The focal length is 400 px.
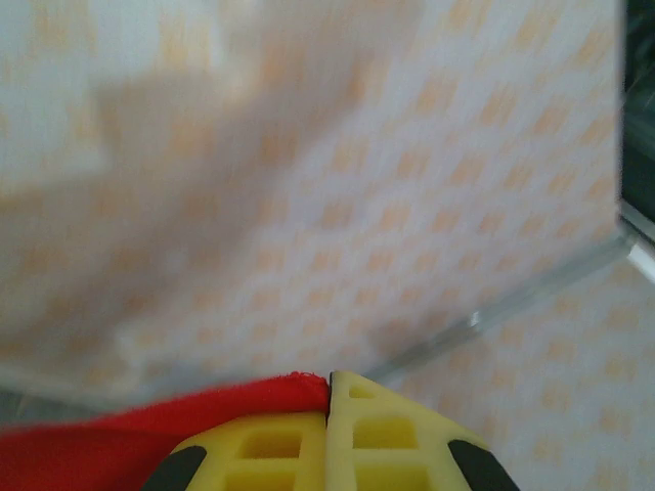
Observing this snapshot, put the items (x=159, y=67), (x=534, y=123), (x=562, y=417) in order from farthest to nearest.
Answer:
(x=562, y=417) → (x=534, y=123) → (x=159, y=67)

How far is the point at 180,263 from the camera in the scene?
55.2 centimetres

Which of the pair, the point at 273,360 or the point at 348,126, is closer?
the point at 348,126

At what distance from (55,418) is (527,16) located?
2.705 ft

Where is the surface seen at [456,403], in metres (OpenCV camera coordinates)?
(0.279, 0.326, 0.832)

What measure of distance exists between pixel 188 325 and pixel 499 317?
0.64m

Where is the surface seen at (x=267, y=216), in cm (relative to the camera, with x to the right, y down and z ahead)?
(-7.2, -4.0, 53.3)

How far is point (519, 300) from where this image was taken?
0.87 metres

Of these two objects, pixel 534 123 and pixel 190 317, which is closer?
pixel 534 123

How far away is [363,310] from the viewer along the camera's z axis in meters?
0.76

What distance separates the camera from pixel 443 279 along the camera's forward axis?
0.75m

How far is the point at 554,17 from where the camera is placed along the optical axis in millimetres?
435

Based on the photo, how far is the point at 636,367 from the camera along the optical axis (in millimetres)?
715

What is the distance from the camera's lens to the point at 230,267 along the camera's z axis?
583 mm

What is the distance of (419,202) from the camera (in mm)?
588

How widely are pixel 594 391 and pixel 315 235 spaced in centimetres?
59.4

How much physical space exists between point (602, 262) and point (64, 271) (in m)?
0.96
